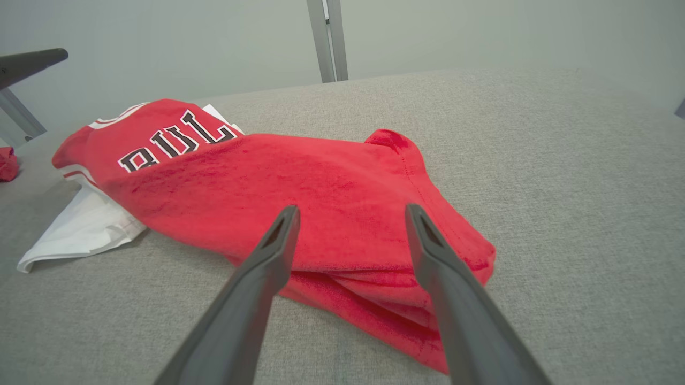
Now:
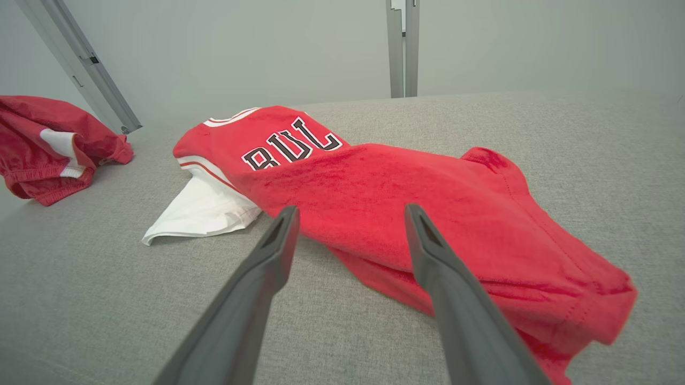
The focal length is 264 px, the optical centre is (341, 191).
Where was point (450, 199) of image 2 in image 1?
[335, 186]
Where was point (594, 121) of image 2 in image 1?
[497, 95]
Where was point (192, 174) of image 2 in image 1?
[81, 185]
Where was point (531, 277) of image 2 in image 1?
[402, 261]
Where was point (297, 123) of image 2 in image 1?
[187, 116]
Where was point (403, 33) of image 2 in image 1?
[327, 20]
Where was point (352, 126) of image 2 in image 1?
[265, 116]
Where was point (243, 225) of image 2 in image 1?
[129, 238]
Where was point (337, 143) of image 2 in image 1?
[231, 136]
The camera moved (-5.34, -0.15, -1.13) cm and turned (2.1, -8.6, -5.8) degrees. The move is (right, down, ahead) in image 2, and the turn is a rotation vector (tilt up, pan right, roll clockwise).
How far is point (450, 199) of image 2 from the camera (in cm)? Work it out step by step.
In image 1: (335, 186)
Lens distortion: small
With the camera's turn undone = (335, 186) rotated by (-2.1, 8.6, 5.8) degrees = (375, 197)
Parallax in x = 375 − 450 = -75 px
Pixels from centre = 375 − 341 = 34 px
Depth = (focal length × move right − pixels from centre × move ahead) ÷ parallax = (264 × (-5.34) − 34 × (-1.13)) ÷ (-75) = (-1409.76 − (-38.42)) ÷ (-75) = -1371.34 ÷ (-75) = 18.3 cm
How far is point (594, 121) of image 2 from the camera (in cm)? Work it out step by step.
In image 1: (497, 95)
Lens distortion: too large to triangulate
Depth ≈ 31.2 cm
